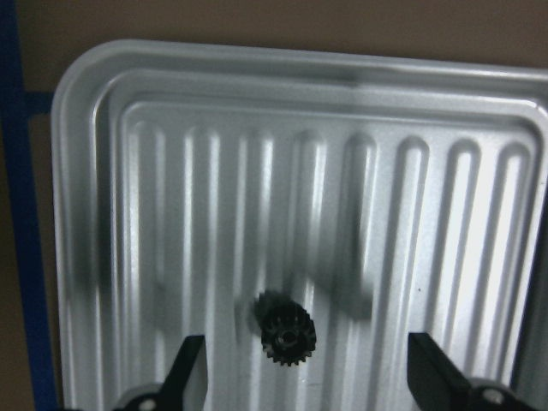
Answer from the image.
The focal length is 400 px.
Work out how far the gripper fingertips are from the blue tape at [14, 113]. Give it in centimetres. A rough figure will do.
approx 14 centimeters
Work out how far the gripper fingertips are from the small toothed gear. Give it in centimetres. A rough figure will do.
approx 1 centimeter
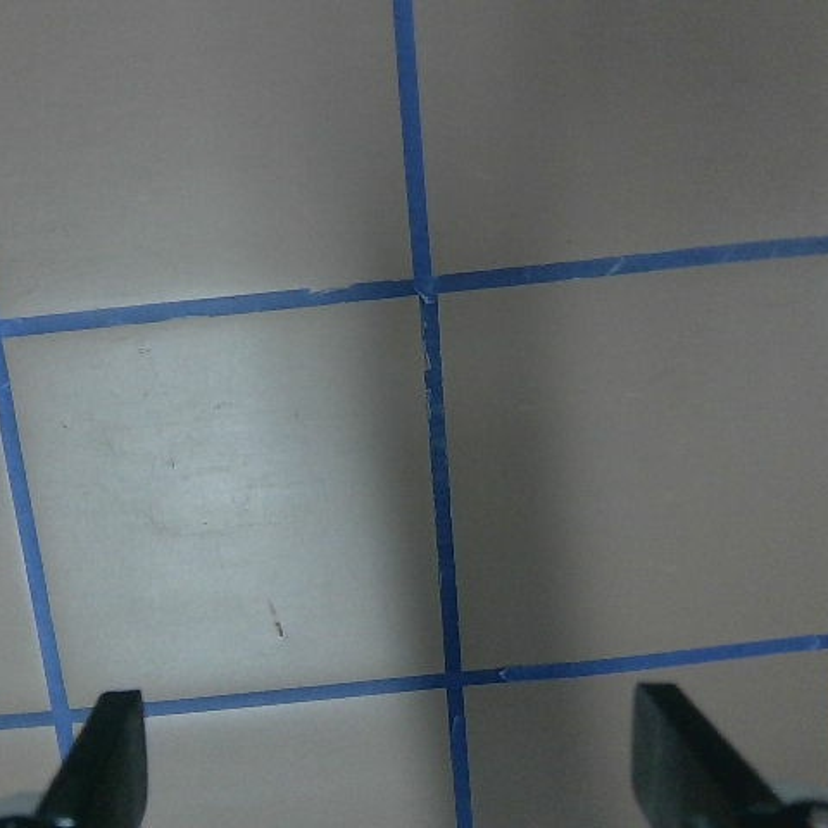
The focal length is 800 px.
Work out how far the gripper fingertips are from the blue tape at [38, 594]. Give it in centimetres. A rough figure will do.
approx 36 centimeters
